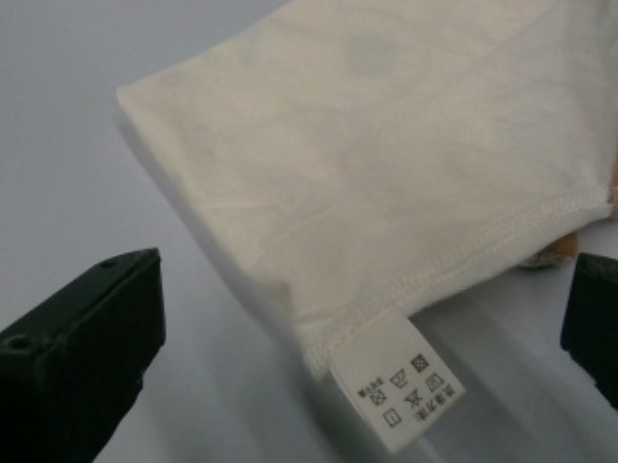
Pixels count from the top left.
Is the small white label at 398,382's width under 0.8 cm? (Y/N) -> N.
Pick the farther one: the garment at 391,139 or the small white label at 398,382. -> The garment.
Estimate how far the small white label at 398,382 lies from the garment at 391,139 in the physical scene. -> Roughly 8 cm.
